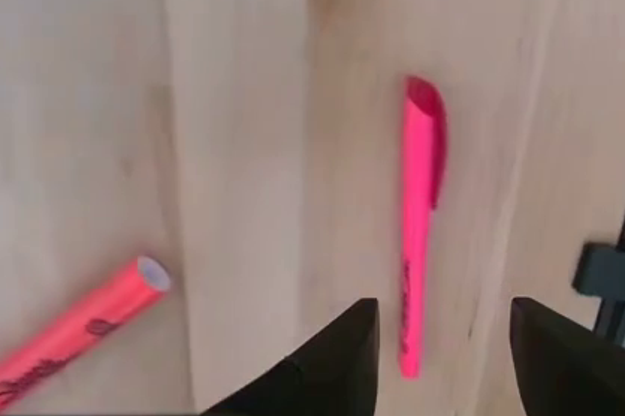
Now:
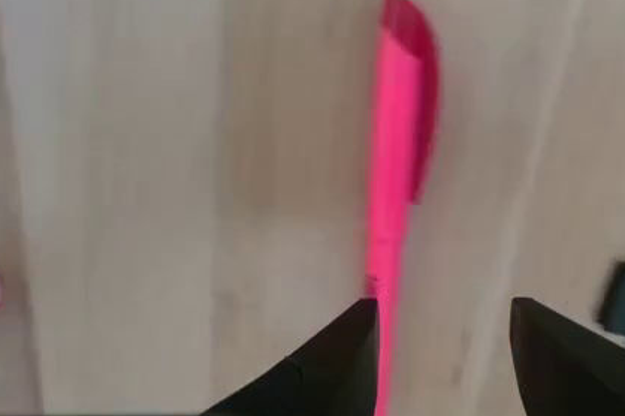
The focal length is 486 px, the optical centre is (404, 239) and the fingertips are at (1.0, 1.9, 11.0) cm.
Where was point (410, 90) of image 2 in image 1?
[427, 138]
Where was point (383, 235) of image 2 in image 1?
[413, 234]
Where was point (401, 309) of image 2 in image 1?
[427, 283]
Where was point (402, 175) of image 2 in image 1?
[424, 194]
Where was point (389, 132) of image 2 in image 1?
[414, 166]
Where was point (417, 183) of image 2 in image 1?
[435, 198]
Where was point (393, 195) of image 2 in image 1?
[419, 207]
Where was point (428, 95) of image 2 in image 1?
[440, 140]
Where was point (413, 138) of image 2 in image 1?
[431, 169]
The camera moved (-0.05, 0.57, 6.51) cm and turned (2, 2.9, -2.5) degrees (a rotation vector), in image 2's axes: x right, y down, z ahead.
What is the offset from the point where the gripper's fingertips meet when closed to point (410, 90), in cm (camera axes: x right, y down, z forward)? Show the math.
In image 1: (427, 138)
Lens distortion: small
Without the rotation = (427, 138) rotated by (-2, -2.9, 2.5) degrees = (406, 156)
Parallax in y = 156 − 90 = 66 px
Pixels from centre = 156 − 239 = -83 px
Depth = (focal length × move down − pixels from centre × move ahead) ÷ parallax = (486 × 0.57 − (-83) × 6.51) ÷ 66 = (277.02 − (-540.33)) ÷ 66 = 817.35 ÷ 66 = 12.4 cm
Right of the camera = (x − centre x) × depth ÷ focal length = (410 − 404) × 12.4 ÷ 486 = 0.2 cm
Down from the camera = (y − centre y) × depth ÷ focal length = (90 − 239) × 12.4 ÷ 486 = -3.8 cm
From the fingertips = (right, down, depth) − fingertips = (0.2, -3.8, 12.4) − (1.0, 1.9, 11.0) = (-0.8, -5.7, 1.4) cm
Would the fingertips close on that exact spot? no
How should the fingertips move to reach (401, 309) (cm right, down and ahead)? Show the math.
In image 1: (427, 283)
Lens distortion: small
Without the rotation = (427, 283) rotated by (-2, -2.9, 2.5) degrees = (400, 301)
Parallax in y = 301 − 309 = -8 px, too small to triangulate
Depth by eye ≈ 15.8 cm
Right of the camera = (x − centre x) × depth ÷ focal length = (401 − 404) × 15.8 ÷ 486 = -0.1 cm
Down from the camera = (y − centre y) × depth ÷ focal length = (309 − 239) × 15.8 ÷ 486 = 2.3 cm
From the fingertips = (right, down, depth) − fingertips = (-0.1, 2.3, 15.8) − (1.0, 1.9, 11.0) = (-1.1, 0.4, 4.8) cm
Would the fingertips close on that exact spot? no
